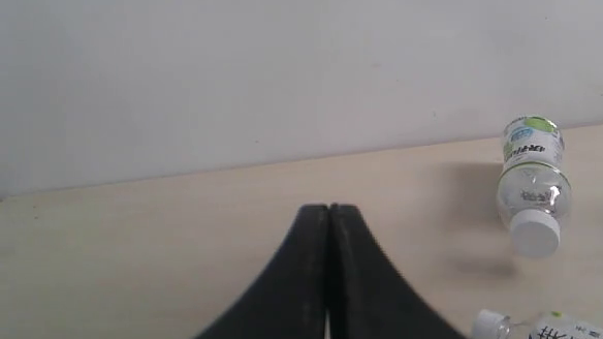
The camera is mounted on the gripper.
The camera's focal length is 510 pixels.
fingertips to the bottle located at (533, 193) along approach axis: 30.0 centimetres
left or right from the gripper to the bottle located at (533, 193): right
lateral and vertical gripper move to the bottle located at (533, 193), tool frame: right: 18.1 centimetres, down: 16.2 centimetres
